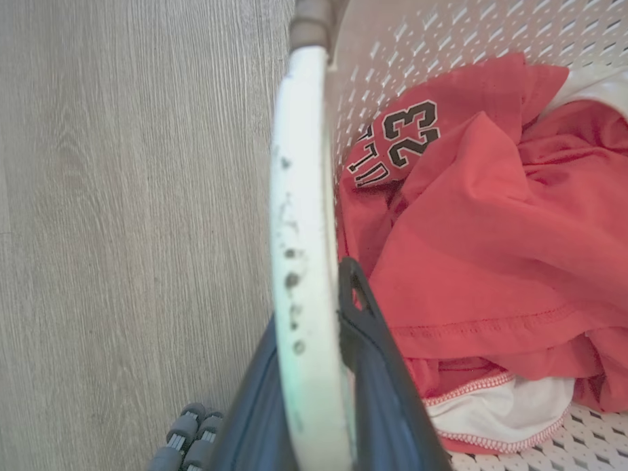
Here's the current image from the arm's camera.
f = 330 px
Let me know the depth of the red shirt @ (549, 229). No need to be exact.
13 centimetres.
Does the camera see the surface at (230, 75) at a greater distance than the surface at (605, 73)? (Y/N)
Y.
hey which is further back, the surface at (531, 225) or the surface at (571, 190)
The surface at (571, 190).
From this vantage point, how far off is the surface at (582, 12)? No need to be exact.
15 centimetres.
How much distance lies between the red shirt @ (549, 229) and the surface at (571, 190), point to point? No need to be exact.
5 centimetres.
